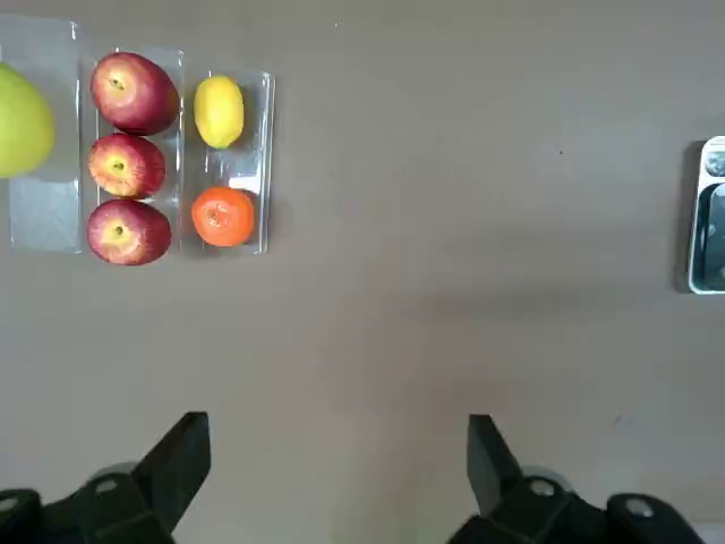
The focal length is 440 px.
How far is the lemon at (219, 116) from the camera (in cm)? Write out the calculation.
True size ≈ 8.2 cm
Edges: (219, 75), (219, 147)
Apparent size = 147 - 75 = 72 px
Distance from the camera = focal length × true size / apparent size = 440 × 8.2 / 72 = 50.1 cm
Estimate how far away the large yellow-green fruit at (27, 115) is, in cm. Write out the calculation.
True size ≈ 8.3 cm
Edges: (27, 81), (27, 171)
Apparent size = 171 - 81 = 90 px
Distance from the camera = focal length × true size / apparent size = 440 × 8.3 / 90 = 40.6 cm
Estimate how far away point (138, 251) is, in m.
0.482
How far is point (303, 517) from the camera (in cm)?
67.3
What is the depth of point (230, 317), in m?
0.624
